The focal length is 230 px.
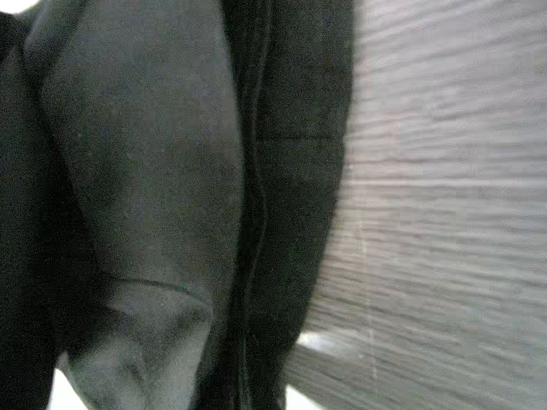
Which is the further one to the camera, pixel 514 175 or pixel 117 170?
pixel 117 170

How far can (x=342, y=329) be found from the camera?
7.8 centimetres

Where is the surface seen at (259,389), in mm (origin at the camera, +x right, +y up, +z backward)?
(-4, -50, -68)

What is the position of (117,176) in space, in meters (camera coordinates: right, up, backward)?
(-0.065, 0.011, -0.091)

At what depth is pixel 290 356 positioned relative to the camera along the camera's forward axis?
0.09 m

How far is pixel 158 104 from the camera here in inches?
3.08

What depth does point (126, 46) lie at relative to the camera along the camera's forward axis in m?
0.08

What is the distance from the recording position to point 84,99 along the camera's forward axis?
0.305 ft

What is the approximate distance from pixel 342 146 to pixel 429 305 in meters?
0.04

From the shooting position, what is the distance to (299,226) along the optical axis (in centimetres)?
7.5

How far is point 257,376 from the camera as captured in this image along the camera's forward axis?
69 mm

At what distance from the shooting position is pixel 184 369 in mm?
95

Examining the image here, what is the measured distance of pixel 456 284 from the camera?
6.2cm

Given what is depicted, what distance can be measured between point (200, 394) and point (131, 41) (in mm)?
109

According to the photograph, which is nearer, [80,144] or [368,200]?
[368,200]

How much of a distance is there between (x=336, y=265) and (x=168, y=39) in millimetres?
86

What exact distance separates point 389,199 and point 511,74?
0.101ft

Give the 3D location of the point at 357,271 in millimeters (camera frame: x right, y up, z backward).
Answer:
(24, -18, -73)

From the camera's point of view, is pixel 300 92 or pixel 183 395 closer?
pixel 300 92

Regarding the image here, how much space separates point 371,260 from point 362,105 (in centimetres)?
4.0

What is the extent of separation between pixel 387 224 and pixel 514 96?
0.110 feet
